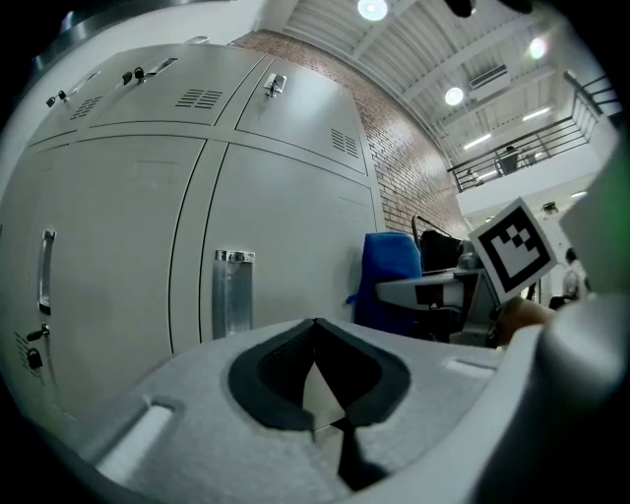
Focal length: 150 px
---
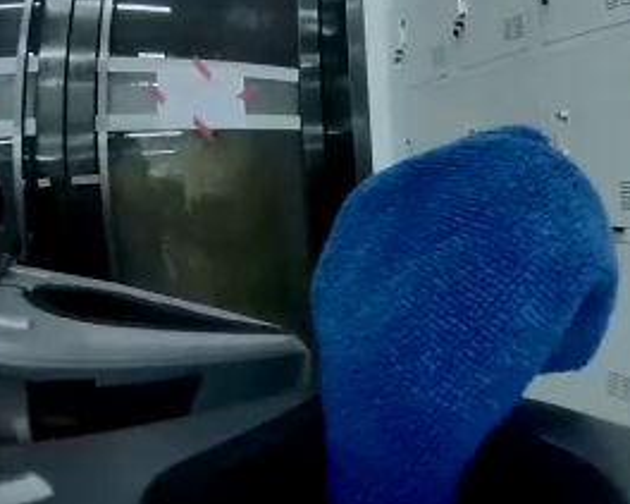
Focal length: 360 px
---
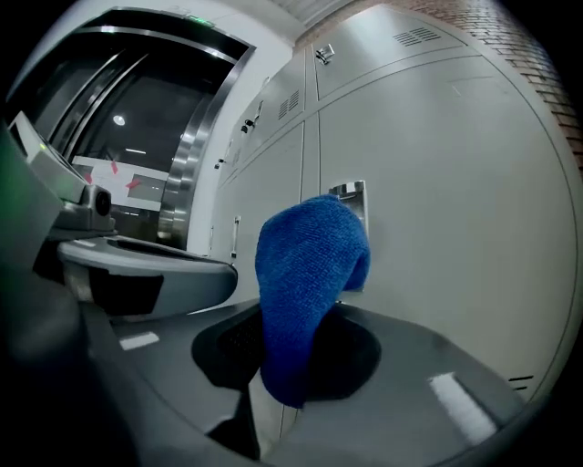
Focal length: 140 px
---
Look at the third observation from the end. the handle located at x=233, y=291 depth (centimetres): 14.3
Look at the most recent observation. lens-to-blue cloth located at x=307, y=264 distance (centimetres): 6.1
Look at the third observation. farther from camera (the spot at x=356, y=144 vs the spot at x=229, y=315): spot at x=356, y=144
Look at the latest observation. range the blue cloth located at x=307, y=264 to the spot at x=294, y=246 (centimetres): 1.1
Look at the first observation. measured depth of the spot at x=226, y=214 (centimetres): 15.2
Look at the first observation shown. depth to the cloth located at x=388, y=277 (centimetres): 17.3
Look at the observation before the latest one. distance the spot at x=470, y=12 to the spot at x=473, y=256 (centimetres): 116.2
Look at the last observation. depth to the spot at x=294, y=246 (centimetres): 6.7
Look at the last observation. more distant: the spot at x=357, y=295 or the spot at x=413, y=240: spot at x=357, y=295
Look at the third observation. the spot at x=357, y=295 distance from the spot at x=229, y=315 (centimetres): 10.9
